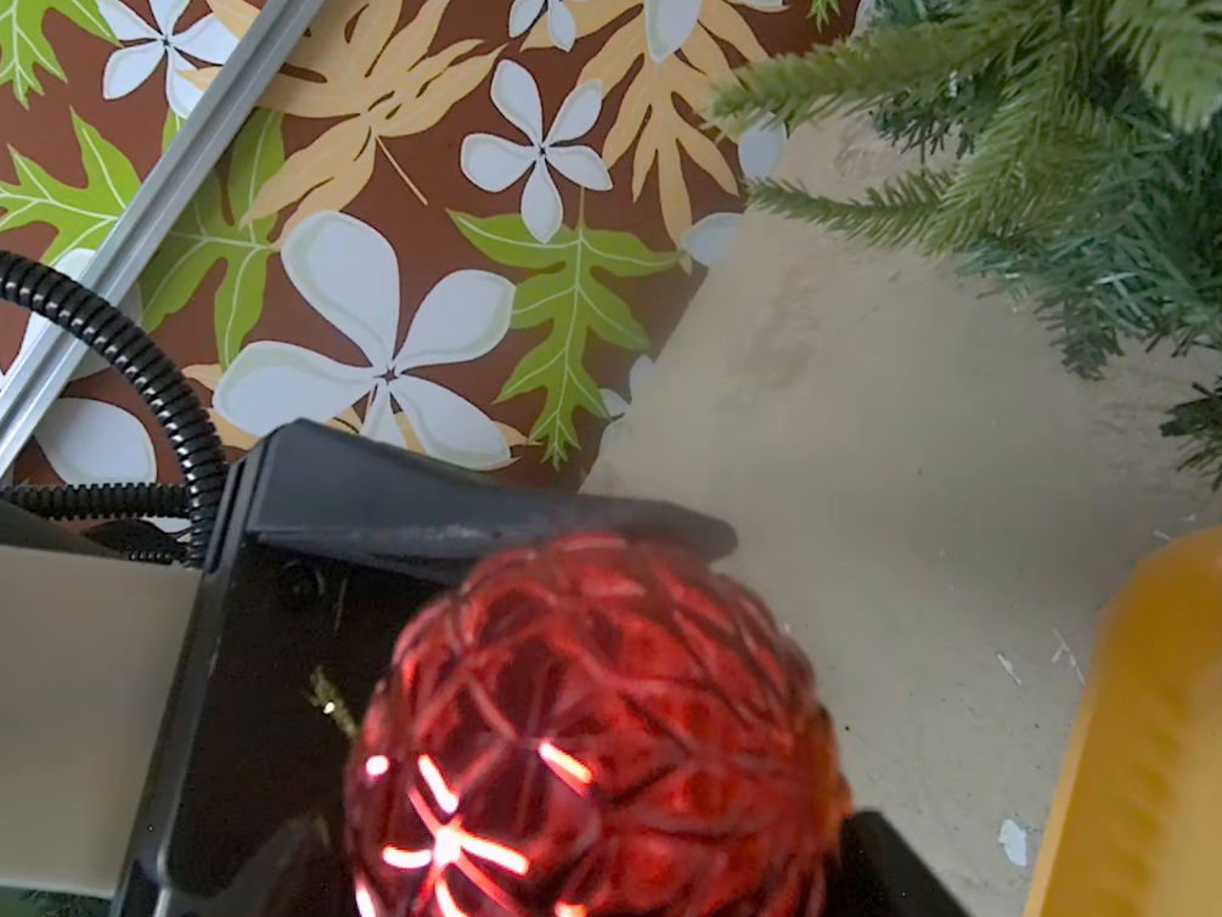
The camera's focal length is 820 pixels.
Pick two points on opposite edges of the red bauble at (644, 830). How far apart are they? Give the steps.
Physical span ≈ 5.0 cm
Opposite edges: (348, 830), (839, 830)
Apparent span = 839 − 348 = 491 px
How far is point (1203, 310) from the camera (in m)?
0.185
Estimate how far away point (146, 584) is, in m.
0.136
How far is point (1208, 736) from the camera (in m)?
0.320
